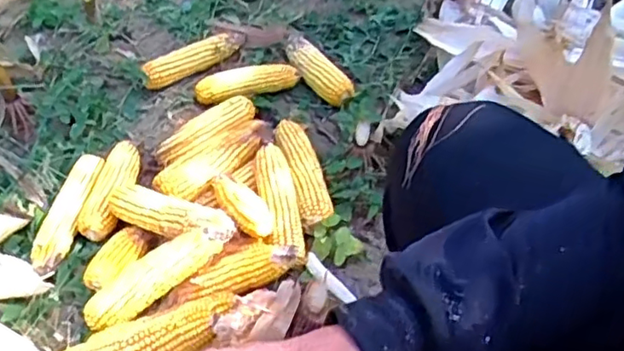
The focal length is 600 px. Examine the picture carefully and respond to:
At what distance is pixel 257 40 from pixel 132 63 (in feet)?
0.785

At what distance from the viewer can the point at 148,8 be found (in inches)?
50.05

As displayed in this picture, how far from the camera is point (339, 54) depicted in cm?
114.2

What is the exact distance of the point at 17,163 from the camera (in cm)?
91.6

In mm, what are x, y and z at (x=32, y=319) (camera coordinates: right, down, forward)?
(-369, 191, 779)

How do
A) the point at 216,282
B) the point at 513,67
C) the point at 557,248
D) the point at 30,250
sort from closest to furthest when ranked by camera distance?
the point at 557,248, the point at 216,282, the point at 30,250, the point at 513,67

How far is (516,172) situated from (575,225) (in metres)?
0.088

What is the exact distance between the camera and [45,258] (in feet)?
2.676

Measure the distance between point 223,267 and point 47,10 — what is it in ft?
2.630

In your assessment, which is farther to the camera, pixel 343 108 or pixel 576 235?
pixel 343 108

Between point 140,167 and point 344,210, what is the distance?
0.325m

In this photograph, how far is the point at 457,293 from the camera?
12.61 inches

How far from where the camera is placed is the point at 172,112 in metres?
1.040

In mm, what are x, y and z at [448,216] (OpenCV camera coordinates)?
(96, 29, 428)

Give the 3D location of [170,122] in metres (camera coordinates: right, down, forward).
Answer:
(-0.242, -0.091, 1.020)

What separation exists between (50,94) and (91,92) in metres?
0.068

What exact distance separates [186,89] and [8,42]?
493mm

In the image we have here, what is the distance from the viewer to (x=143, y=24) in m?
1.230

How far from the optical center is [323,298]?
0.716 meters

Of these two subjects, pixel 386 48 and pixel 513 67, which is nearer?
pixel 513 67

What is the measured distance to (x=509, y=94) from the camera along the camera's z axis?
829mm

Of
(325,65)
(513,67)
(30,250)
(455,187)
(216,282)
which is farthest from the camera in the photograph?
(325,65)

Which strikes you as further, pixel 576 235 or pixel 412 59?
pixel 412 59
